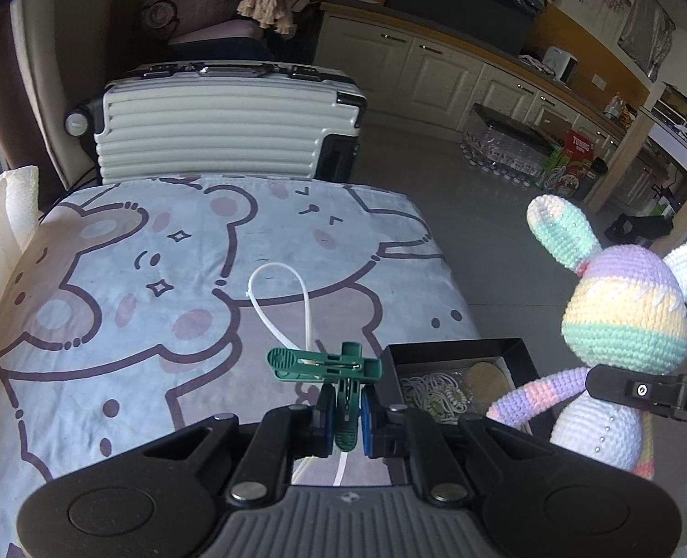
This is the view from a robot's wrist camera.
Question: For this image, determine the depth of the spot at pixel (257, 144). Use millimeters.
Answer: Its depth is about 540 mm.

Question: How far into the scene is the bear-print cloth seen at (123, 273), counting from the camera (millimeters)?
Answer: Depth: 388 mm.

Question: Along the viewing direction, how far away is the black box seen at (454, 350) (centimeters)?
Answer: It's about 36.6 cm away.

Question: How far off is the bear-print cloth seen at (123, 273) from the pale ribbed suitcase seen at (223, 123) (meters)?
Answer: roughly 0.286 m

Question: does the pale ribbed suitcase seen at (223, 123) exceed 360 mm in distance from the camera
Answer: Yes.

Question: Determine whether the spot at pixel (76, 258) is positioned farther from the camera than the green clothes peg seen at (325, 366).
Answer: Yes.

